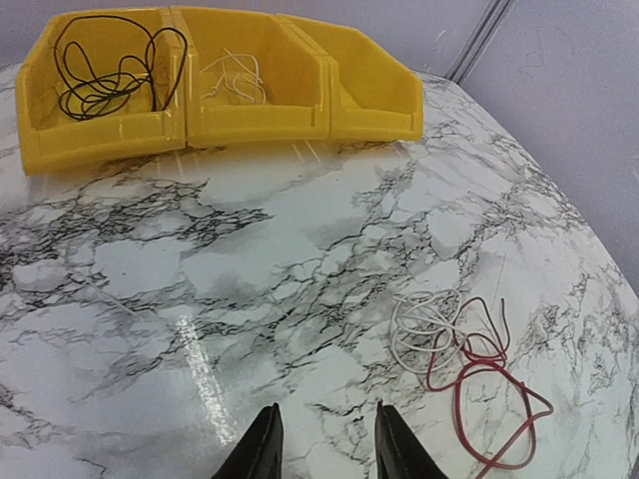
In this image, the depth of the point at (111, 146) is roughly 0.187 meters.
When the point at (458, 228) and the point at (183, 323) are compared by distance to the camera, the closer is the point at (183, 323).
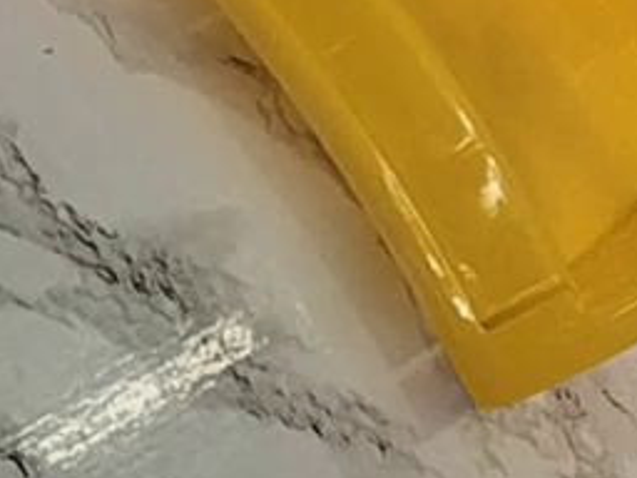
In this image, the depth of the point at (120, 205) is roughly 0.176 meters.
When the point at (294, 324) and the point at (573, 317) are compared by distance to the camera, the closer is the point at (573, 317).
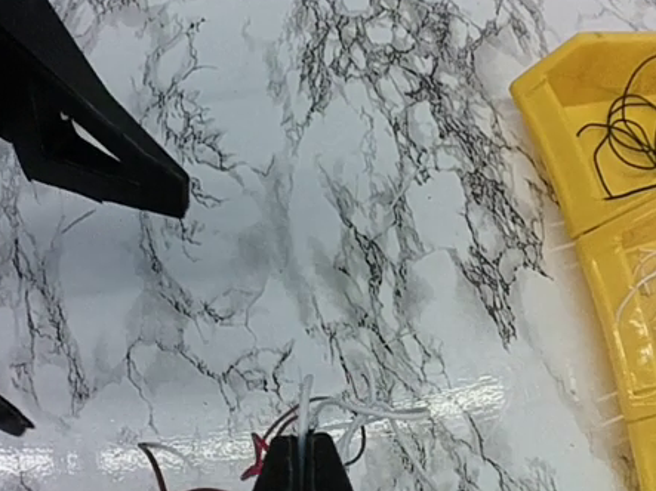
In this image, the depth of the point at (511, 161) is roughly 0.347 meters.
When the point at (344, 45) and the point at (24, 466) are compared by distance to the camera, the closer is the point at (24, 466).
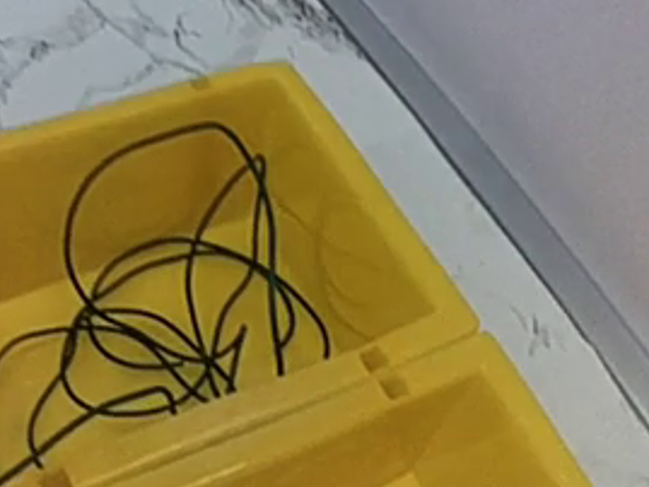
In this image, the depth of the point at (37, 406) is roughly 0.270 meters.
When the point at (343, 102) and the point at (640, 480) are compared by distance to the camera, the closer is the point at (640, 480).
